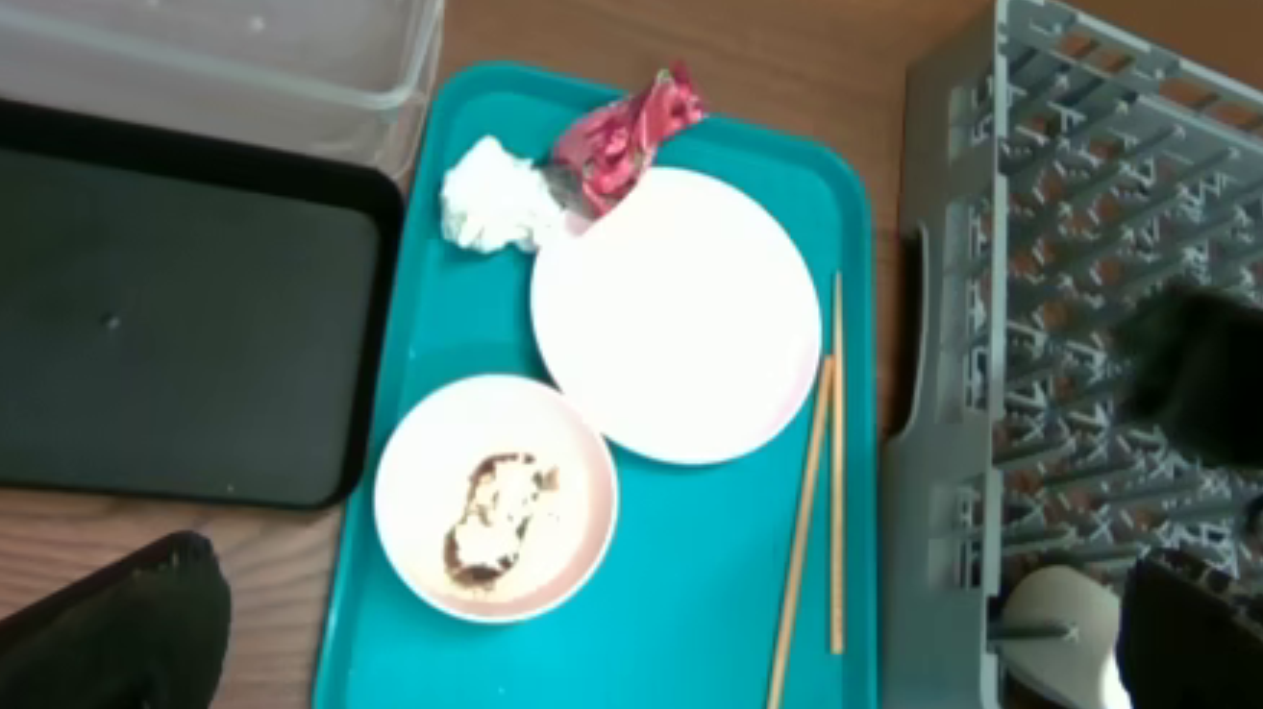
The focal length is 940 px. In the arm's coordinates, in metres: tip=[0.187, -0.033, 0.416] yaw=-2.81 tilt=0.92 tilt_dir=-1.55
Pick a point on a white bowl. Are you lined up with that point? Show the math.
White bowl: pixel (491, 413)
Where the gripper would land if it went straight down: (350, 635)
Gap right in the picture: about 0.055 m
Gap up in the picture: about 0.109 m
Picture right, in the arm's axes = (cos(yaw), sin(yaw)) = (cos(-2.81), sin(-2.81)) = (-0.946, -0.326)
Picture up, in the arm's axes = (-sin(yaw), cos(yaw)) = (0.326, -0.946)
Move = gap right * picture right + gap up * picture up = 0.055 * (-0.946, -0.326) + 0.109 * (0.326, -0.946) = (-0.016, -0.121) m
New position = tip + move = (0.187, -0.033) + (-0.016, -0.121) = (0.171, -0.154) m
Distance to move = sqrt((-0.016)^2 + (-0.121)^2) = 0.122 m
Lined up (within 0.02 m)? 0.122 >= 0.02, so no
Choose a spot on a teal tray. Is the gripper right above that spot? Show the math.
Teal tray: pixel (612, 684)
Where the gripper would land if it went straight down: (350, 635)
Gap right in the picture: about 0.136 m
Gap up in the picture: about -0.022 m
Picture right, in the arm's axes = (cos(yaw), sin(yaw)) = (cos(-2.81), sin(-2.81)) = (-0.946, -0.326)
Picture up, in the arm's axes = (-sin(yaw), cos(yaw)) = (0.326, -0.946)
Move = gap right * picture right + gap up * picture up = 0.136 * (-0.946, -0.326) + (-0.022) * (0.326, -0.946) = (-0.136, -0.024) m
New position = tip + move = (0.187, -0.033) + (-0.136, -0.024) = (0.051, -0.057) m
Distance to move = sqrt((-0.136)^2 + (-0.024)^2) = 0.138 m
Lined up (within 0.02 m)? 0.138 >= 0.02, so no
